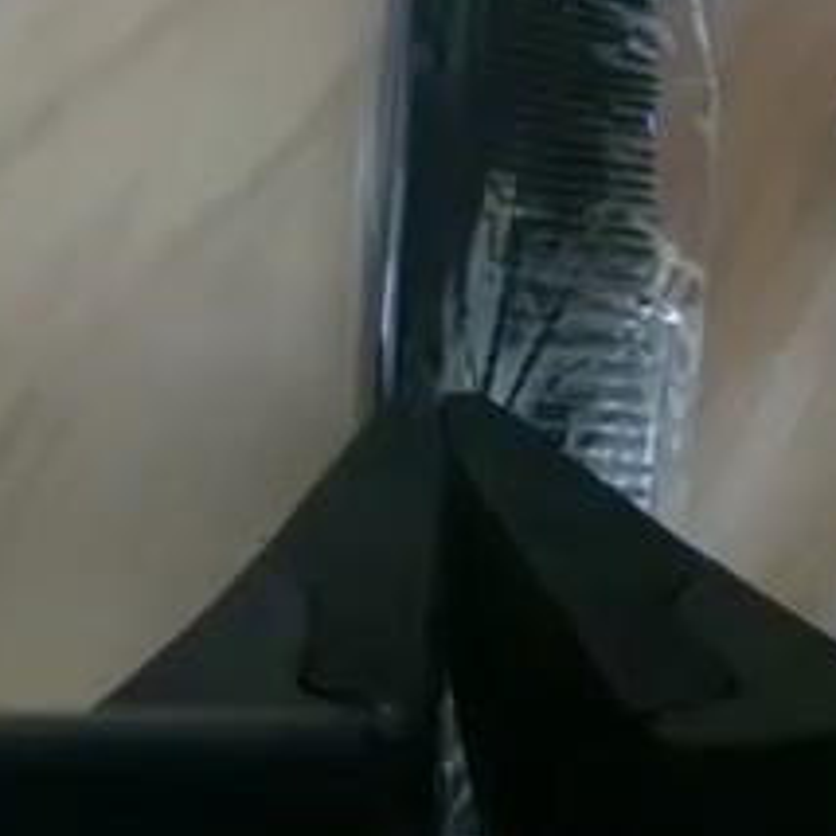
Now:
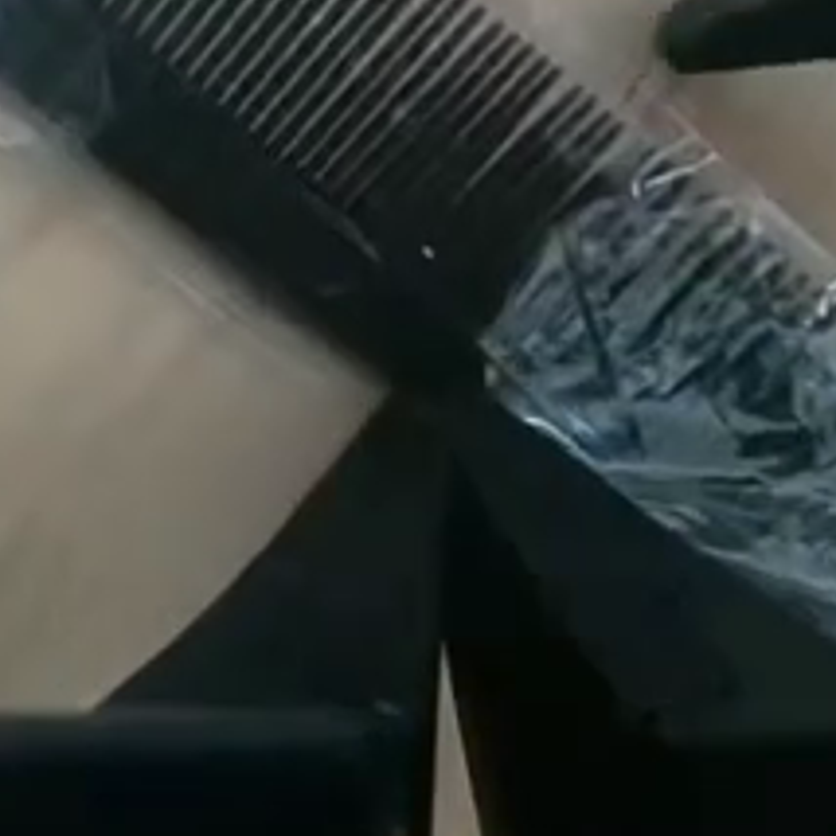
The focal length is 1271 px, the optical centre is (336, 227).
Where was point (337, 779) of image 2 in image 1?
on the gripper
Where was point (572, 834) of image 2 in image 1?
on the gripper
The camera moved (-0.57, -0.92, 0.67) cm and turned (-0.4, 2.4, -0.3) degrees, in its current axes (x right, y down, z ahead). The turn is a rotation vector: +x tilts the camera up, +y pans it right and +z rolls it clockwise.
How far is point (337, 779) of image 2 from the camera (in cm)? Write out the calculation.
Same point in image 1: it moves with the camera, so can't triangulate
Estimated depth ≈ 3.4 cm
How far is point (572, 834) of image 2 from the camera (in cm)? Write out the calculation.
Same point in image 1: it moves with the camera, so can't triangulate
Estimated depth ≈ 6.8 cm
